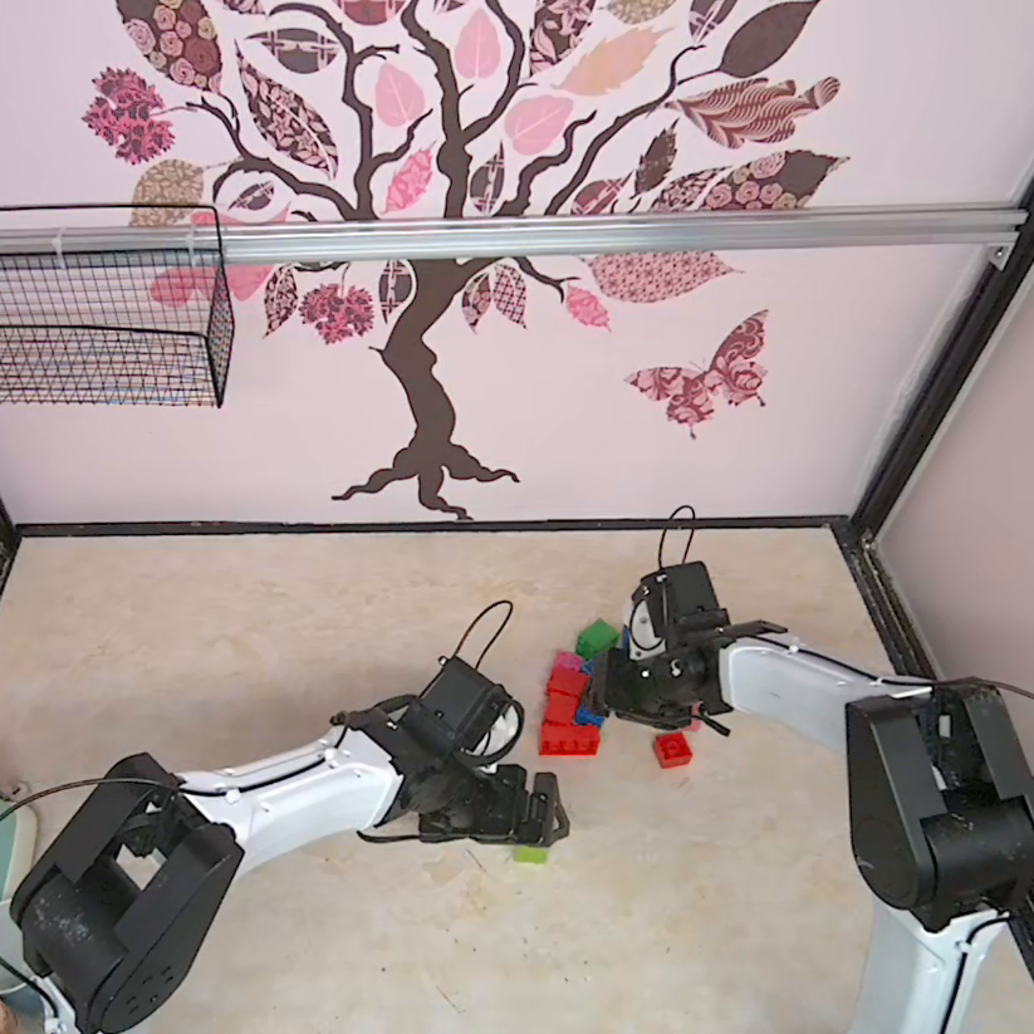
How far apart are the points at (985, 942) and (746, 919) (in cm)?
35.1
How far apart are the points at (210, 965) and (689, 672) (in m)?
0.52
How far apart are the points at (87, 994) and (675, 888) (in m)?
0.62
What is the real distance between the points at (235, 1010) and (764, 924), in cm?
51.7
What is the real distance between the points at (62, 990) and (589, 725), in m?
0.65
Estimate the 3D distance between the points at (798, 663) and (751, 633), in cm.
8.8
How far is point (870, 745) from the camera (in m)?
0.54
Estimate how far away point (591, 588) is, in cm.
116.6
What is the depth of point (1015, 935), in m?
0.89
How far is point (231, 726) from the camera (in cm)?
104.0
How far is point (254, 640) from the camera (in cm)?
111.7
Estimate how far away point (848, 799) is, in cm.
57.9
